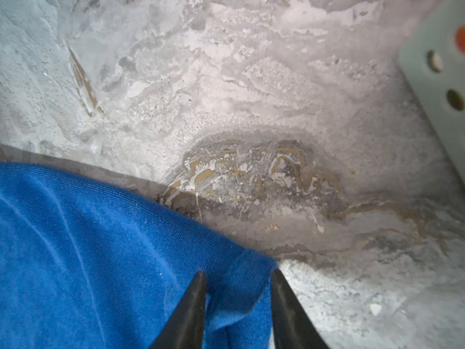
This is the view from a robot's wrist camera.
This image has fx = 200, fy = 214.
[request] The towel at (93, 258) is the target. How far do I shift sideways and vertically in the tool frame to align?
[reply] The in-plane displacement from the gripper axis to the towel at (93, 258) amounts to 4.1 in left and 1.2 in down.
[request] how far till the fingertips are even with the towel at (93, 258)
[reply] The forward distance from the fingertips along the tool axis to the towel is 1.6 in.
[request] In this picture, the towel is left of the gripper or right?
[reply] In the photo, the towel is found to the left of the gripper.
